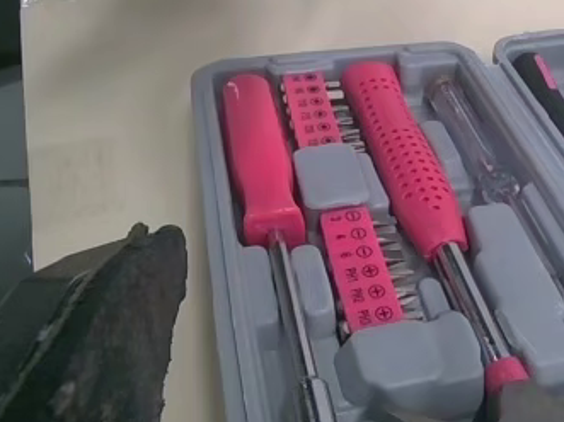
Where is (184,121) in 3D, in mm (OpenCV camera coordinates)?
(-38, -37, 279)

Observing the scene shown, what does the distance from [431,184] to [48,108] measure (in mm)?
162

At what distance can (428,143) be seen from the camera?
0.242 m

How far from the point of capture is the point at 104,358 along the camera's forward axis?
2.92 inches

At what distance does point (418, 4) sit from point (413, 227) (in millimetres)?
171

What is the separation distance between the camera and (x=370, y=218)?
8.61 inches

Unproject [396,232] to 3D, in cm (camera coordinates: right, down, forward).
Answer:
(3.8, 0.7, 22.2)

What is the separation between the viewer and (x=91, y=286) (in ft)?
0.250

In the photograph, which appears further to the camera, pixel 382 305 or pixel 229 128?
pixel 229 128

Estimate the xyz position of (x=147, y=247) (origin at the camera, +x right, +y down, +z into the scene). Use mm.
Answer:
(-17, 5, 92)

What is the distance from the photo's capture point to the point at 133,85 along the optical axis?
29.7cm

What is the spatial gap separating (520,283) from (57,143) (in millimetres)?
181

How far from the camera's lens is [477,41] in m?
0.318

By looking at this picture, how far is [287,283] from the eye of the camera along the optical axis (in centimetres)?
20.3

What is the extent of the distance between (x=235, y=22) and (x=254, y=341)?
0.190m

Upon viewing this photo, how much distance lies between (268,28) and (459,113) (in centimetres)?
11.2

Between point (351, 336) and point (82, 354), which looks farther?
point (351, 336)

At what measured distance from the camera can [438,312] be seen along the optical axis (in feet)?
0.654

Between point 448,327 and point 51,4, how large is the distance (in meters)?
0.263

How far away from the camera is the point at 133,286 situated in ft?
0.279

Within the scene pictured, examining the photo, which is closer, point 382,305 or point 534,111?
point 382,305

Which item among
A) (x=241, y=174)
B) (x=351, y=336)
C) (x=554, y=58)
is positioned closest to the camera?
(x=351, y=336)

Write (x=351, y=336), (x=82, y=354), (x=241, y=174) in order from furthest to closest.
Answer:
(x=241, y=174), (x=351, y=336), (x=82, y=354)
